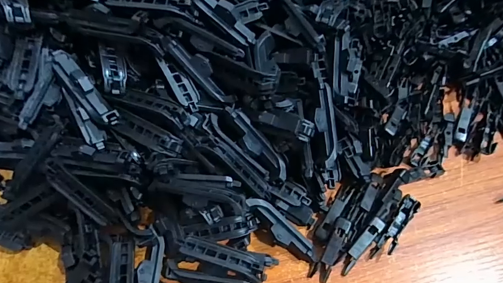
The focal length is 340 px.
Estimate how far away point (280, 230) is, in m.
0.27
